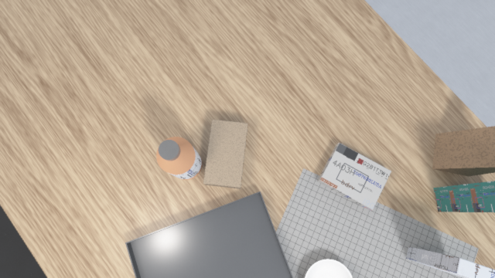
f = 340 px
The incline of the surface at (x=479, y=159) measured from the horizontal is 66°.
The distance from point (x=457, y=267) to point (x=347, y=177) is 21.6 cm.
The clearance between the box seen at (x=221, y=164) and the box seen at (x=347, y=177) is 14.3 cm.
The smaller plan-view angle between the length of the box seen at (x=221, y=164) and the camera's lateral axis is 84°.
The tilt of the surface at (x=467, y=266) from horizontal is 0°.
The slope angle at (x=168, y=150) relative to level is 0°.
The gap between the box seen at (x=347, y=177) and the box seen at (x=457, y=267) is 9.6 cm.
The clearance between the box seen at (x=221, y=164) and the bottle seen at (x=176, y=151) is 1.1 cm.
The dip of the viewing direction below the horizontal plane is 78°.
